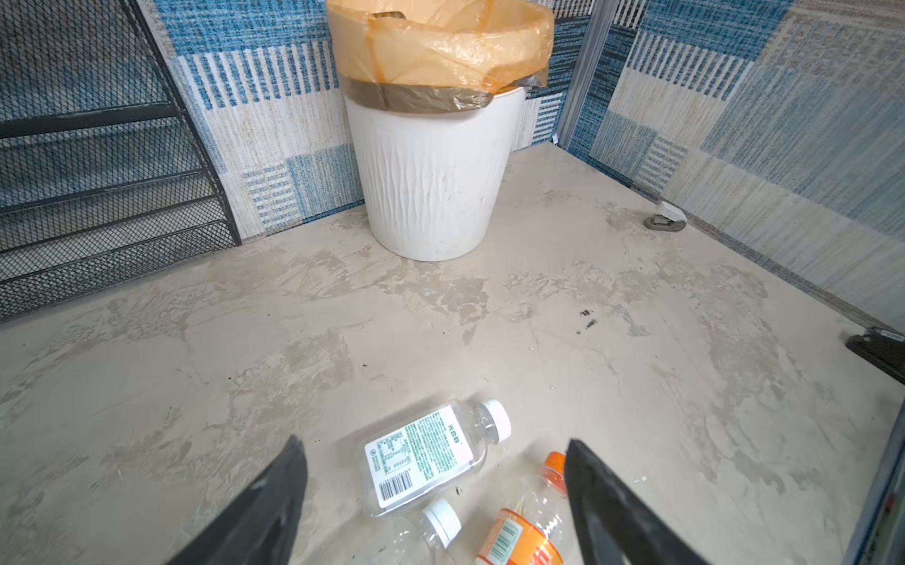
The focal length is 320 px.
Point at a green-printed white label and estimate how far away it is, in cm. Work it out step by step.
Pixel: (422, 454)
Edges: (372, 478), (464, 434)
Size in the image = √((464 − 372)² + (478 − 434)²) = 102 px
Physical size ≈ 9.1 cm
Distance = focal length × physical size ÷ size in the image = 320 × 9.1 ÷ 102 = 28.5 cm
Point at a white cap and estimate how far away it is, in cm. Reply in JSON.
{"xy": [441, 514], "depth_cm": 26.5}
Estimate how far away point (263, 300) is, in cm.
45.4
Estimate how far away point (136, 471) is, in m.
0.31
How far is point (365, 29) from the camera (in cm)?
29.6
